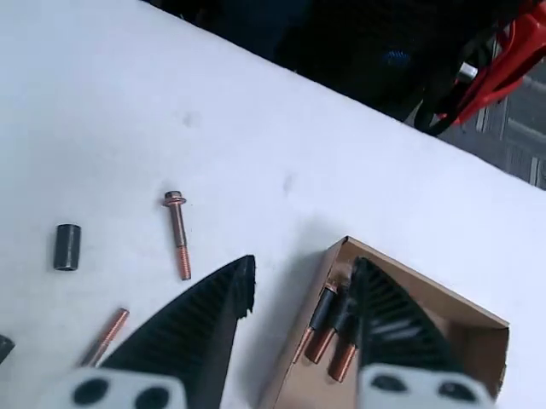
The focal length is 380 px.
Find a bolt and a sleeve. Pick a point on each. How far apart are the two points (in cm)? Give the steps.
Bolt: pixel (177, 233), depth ~ 31.4 cm
Sleeve: pixel (66, 246), depth ~ 28.8 cm
Gap in the image plane ~ 7.6 cm
Depth gap = 31.4 - 28.8 = 2.6 cm
Straight-line distance = sqrt(gap in the image plane**2 + depth gap**2) = sqrt(7.6**2 + 2.6**2) = 8.0 cm
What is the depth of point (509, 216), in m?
0.403
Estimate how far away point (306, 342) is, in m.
0.312
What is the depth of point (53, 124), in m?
0.329
